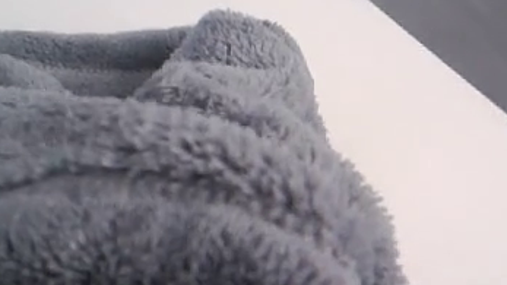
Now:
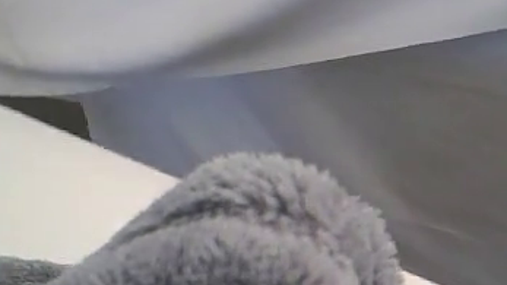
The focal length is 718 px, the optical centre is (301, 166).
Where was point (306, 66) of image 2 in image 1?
out of view
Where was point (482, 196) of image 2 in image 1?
[505, 72]
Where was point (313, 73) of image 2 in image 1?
out of view
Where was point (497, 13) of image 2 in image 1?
out of view
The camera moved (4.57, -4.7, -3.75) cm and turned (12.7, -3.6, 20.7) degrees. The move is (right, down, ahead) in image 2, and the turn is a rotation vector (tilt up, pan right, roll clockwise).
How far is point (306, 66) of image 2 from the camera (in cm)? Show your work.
Same point in image 1: out of view, so can't triangulate
Depth by eye ≈ 89.2 cm
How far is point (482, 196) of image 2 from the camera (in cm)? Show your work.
Same point in image 1: (505, 72)
Lens distortion: small
Corrected for the turn = (505, 72) rotated by (-12.7, 3.6, -20.7) degrees = (532, 154)
Disparity in x = 532 - 482 = 50 px
Pixels from centre = 532 - 301 = 231 px
Depth = (focal length * move right - pixels from centre * move ahead) / disparity = (718 * 4.57 - 231 * (-3.75)) / 50 = (3281.26 - (-866.25)) / 50 = 4147.51 / 50 = 83.0 cm
